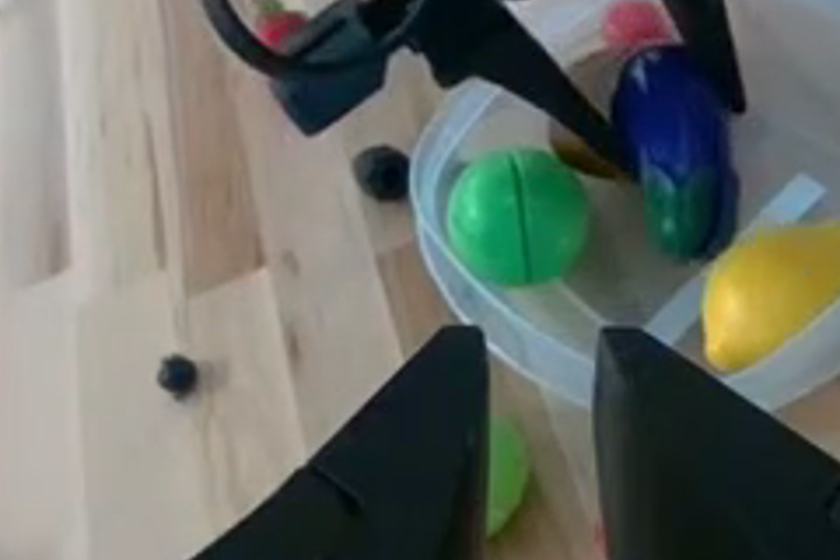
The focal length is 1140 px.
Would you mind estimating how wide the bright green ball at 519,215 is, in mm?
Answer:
approximately 49 mm
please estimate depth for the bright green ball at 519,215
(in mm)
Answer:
approximately 374 mm
